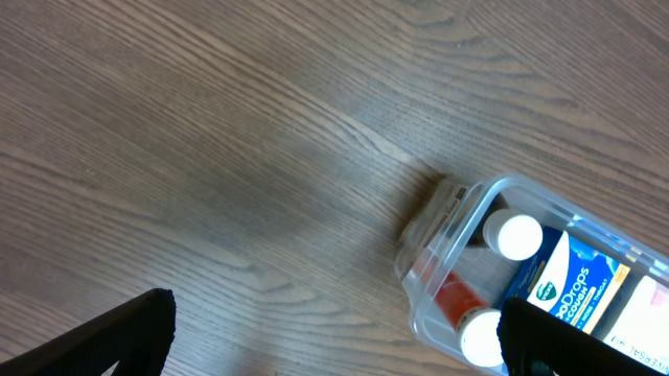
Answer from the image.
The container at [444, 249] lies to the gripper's right.
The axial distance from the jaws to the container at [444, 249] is five inches.
